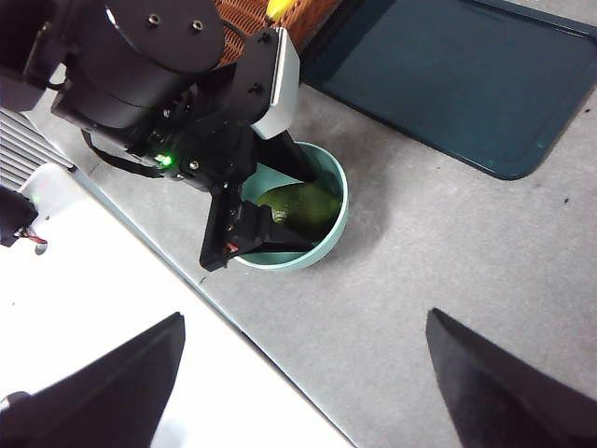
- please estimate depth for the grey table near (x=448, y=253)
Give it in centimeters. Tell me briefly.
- The grey table near (x=448, y=253) sits 35.3 cm from the camera.
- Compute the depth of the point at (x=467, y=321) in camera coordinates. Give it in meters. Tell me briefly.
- The point at (x=467, y=321) is at a depth of 0.331 m.
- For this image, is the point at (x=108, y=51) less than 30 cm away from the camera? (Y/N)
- Y.
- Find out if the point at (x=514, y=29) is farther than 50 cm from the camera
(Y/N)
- N.
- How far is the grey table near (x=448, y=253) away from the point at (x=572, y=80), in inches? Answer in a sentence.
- The direct distance between the grey table near (x=448, y=253) and the point at (x=572, y=80) works out to 7.3 in.
